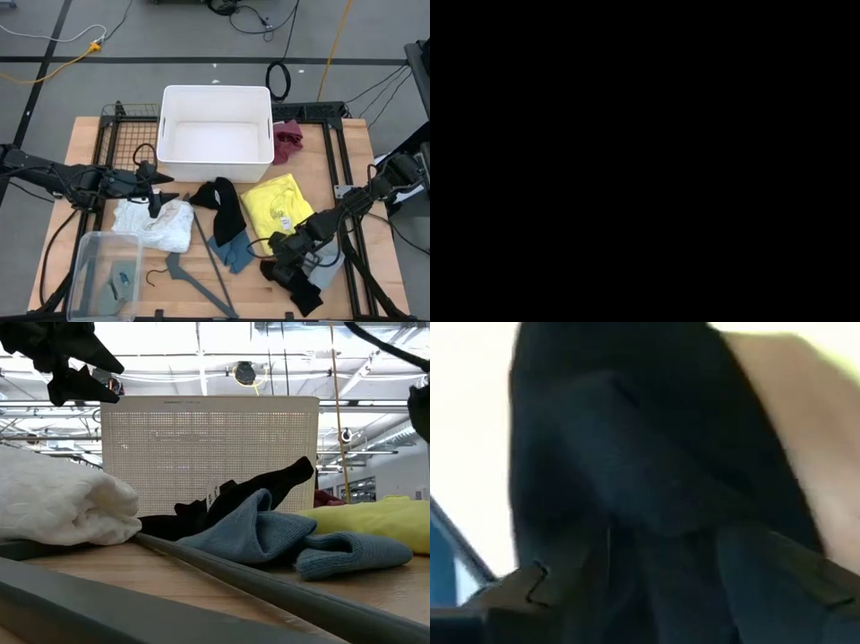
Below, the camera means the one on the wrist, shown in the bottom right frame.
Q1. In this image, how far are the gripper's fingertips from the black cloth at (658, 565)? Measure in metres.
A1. 0.011 metres.

